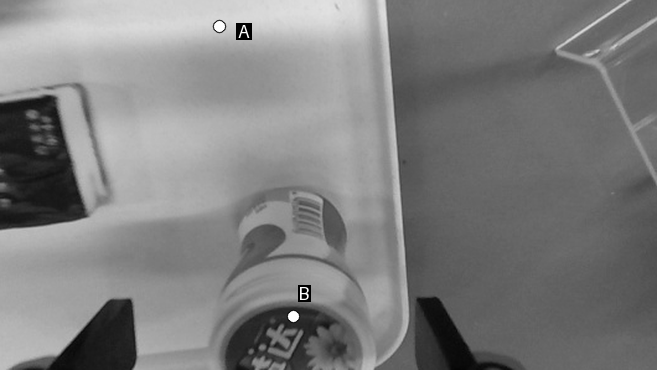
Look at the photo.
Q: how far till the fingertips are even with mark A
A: 5.9 centimetres
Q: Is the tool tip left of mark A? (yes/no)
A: no
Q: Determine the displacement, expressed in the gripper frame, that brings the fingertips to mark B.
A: right 0.5 centimetres, then down 0.0 centimetres, then back 0.9 centimetres
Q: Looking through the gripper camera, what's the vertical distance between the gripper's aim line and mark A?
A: up 9.4 centimetres
